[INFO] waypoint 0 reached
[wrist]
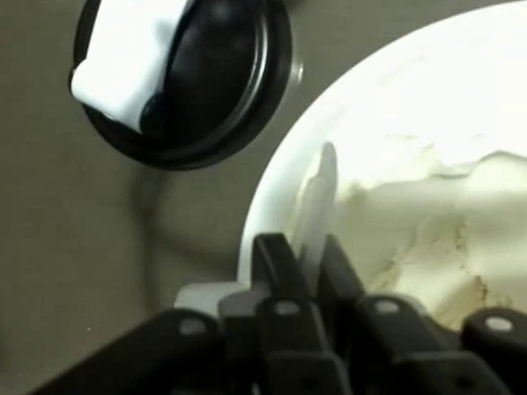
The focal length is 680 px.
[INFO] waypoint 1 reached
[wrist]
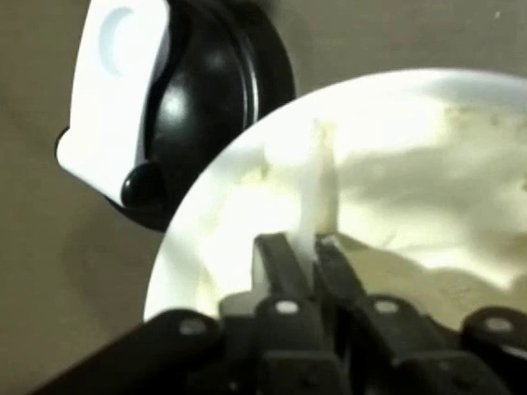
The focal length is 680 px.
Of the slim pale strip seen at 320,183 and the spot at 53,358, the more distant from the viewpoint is the spot at 53,358.
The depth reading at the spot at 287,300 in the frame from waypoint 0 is 131 millimetres.
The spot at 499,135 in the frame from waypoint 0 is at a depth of 254 millimetres.
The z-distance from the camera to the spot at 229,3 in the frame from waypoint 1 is 239 millimetres.
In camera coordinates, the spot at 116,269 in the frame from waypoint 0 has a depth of 312 millimetres.
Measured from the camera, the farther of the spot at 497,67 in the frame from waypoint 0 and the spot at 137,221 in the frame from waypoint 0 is the spot at 137,221 in the frame from waypoint 0.
